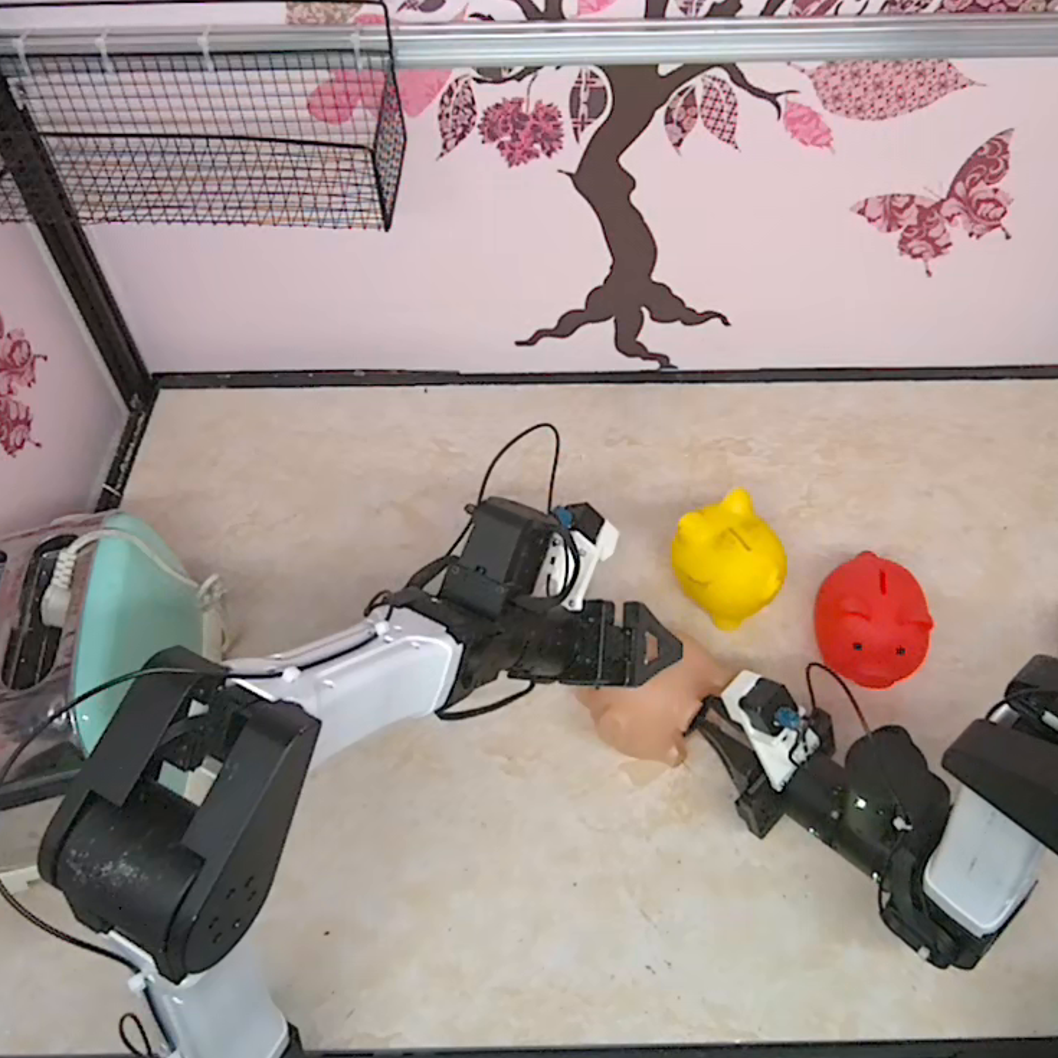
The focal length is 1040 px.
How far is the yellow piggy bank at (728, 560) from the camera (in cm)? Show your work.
Real span ≈ 10.9 cm
Edges: (694, 512), (763, 608)
Span in pixels = √((763 - 694)² + (608 - 512)²) = 118 px
Depth = focal length · real span / span in pixels = 1040 · 10.9 / 118 = 96.1 cm
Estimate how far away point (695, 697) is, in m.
0.88
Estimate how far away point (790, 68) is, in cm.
99.9
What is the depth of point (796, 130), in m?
1.06
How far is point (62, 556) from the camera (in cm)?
83.8
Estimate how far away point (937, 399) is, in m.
1.23
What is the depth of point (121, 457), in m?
1.23
